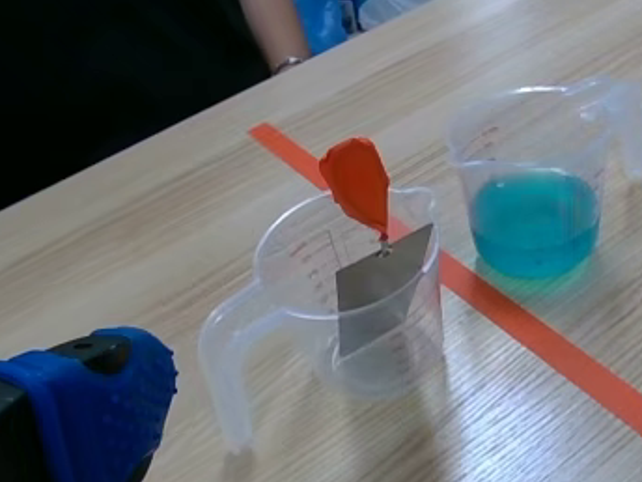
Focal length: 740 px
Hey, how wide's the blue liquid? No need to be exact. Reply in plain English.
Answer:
A grasp on the blue liquid requires a jaw opening of about 0.07 m.
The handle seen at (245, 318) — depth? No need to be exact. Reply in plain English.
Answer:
From the lens, the handle seen at (245, 318) is about 0.36 m away.
